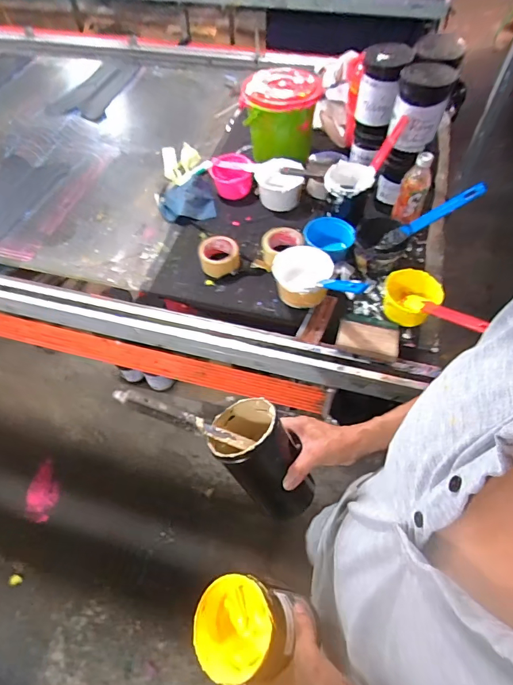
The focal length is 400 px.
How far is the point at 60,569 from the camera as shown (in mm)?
1322

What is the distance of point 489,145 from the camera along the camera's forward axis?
149.9 cm

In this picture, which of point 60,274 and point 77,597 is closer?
point 60,274

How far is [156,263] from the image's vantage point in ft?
3.23

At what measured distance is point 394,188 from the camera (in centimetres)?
95.3

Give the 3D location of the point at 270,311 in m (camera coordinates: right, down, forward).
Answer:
(0.031, -0.068, 0.891)

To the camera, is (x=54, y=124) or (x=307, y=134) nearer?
(x=307, y=134)

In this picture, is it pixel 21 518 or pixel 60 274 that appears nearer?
pixel 60 274

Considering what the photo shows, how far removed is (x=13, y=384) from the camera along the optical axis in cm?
162.5

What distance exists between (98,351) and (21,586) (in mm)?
829

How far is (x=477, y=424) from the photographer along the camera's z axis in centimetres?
26.9

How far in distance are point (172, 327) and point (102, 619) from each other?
1.00 metres

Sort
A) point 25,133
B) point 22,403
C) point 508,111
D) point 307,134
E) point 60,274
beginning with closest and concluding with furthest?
point 60,274 < point 307,134 < point 25,133 < point 508,111 < point 22,403

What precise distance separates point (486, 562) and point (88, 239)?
3.474ft

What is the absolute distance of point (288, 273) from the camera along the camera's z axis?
35.44 inches

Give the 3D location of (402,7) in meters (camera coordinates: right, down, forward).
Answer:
(0.516, -1.186, 1.434)

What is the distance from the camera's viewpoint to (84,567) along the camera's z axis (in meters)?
1.32

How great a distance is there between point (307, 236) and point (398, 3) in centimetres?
110.5

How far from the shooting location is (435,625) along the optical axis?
0.27 m

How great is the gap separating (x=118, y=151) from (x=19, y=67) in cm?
67.3

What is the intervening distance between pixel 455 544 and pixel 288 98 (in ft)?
3.31

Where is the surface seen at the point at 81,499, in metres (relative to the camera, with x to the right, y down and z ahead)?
(-0.616, 0.551, 1.423)

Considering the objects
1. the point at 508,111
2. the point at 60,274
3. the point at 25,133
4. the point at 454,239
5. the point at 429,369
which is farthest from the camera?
the point at 454,239
